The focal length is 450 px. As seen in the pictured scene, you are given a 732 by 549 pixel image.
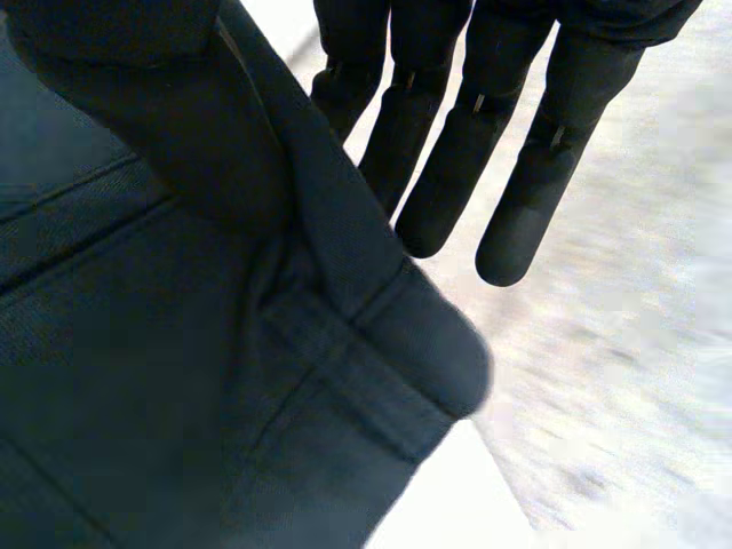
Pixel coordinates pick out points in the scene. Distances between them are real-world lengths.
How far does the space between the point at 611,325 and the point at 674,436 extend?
0.110 metres

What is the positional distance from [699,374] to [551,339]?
0.129 meters

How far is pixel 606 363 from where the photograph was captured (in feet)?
1.453

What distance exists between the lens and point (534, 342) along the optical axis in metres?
0.486

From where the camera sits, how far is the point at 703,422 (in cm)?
39.1

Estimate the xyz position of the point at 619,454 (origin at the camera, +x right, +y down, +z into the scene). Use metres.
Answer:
(0.243, 0.174, 0.422)

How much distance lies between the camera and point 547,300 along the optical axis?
48.7 centimetres

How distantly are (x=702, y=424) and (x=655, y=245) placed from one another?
0.167 metres

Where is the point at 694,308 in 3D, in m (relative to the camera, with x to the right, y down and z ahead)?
(0.306, 0.035, 0.411)

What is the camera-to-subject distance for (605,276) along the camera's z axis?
18.07 inches

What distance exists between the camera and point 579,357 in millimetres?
458

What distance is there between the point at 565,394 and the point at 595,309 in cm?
9.2

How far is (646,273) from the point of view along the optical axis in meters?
0.438

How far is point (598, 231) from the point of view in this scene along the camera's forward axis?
0.471 metres

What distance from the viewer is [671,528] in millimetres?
390

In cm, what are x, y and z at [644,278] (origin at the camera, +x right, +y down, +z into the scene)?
(27.7, 0.8, 43.8)
